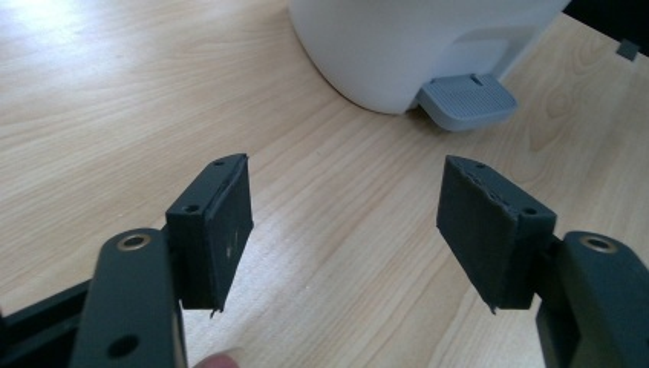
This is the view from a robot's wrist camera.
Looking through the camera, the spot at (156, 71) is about 0.224 metres away.
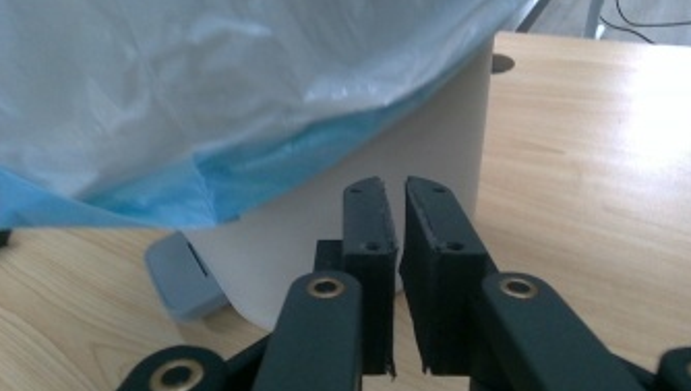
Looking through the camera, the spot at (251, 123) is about 0.144 metres away.
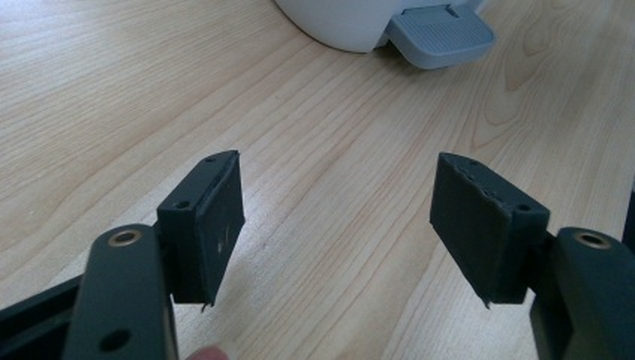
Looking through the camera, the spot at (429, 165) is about 0.184 metres away.
